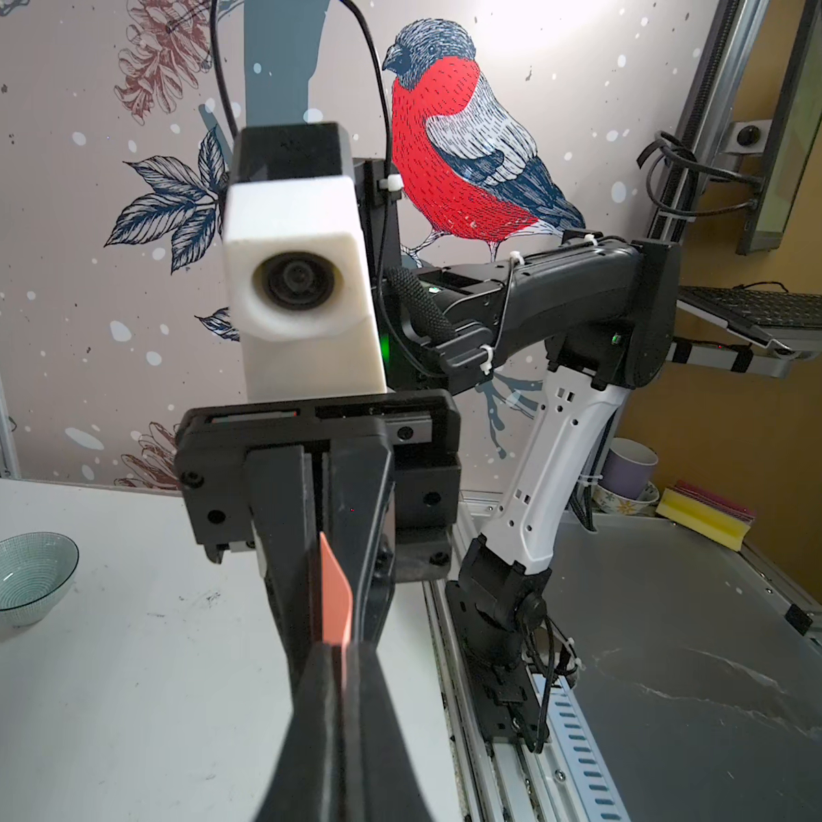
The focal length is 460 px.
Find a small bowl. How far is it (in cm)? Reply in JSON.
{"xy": [613, 503], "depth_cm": 82.6}
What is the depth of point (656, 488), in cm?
84.8
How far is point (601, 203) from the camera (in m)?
0.669
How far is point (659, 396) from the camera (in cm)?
83.3
